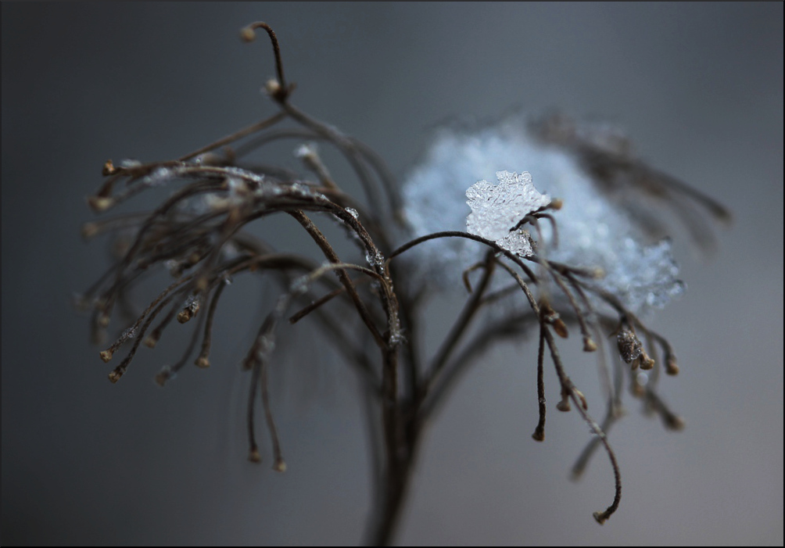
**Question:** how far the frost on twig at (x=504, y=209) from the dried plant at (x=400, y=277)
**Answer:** Approximately 19 millimetres.

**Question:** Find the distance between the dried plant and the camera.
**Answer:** Approximately 66 millimetres.

